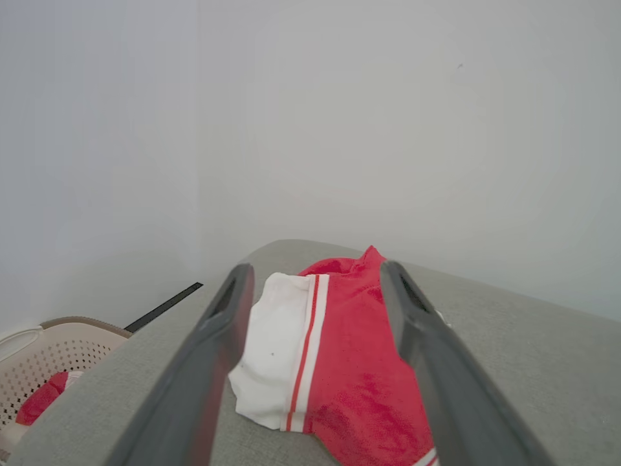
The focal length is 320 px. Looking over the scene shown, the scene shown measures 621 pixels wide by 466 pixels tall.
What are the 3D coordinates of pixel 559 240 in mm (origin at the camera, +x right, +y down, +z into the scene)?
(483, 15, 590)

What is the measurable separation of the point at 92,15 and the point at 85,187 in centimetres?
30.3

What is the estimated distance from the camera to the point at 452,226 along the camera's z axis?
64.2 centimetres

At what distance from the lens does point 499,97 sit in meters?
0.532

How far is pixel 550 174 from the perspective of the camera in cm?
55.3

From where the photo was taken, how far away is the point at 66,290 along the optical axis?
2.063 feet

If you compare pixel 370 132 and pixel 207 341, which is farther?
pixel 370 132

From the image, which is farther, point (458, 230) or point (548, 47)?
point (458, 230)

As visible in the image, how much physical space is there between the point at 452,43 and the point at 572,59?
0.195 meters

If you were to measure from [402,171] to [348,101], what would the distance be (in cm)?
17.4

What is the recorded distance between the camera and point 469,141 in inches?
22.56

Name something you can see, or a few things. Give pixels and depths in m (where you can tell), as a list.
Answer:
- basket (17, 368): 0.569 m
- garment (332, 349)

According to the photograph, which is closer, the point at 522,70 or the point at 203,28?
the point at 522,70

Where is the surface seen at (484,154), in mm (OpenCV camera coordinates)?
(326, -147, 574)

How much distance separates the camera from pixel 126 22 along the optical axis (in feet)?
1.886

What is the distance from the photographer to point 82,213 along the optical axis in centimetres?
61.4

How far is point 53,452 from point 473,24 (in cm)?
75.0

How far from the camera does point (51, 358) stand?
616mm
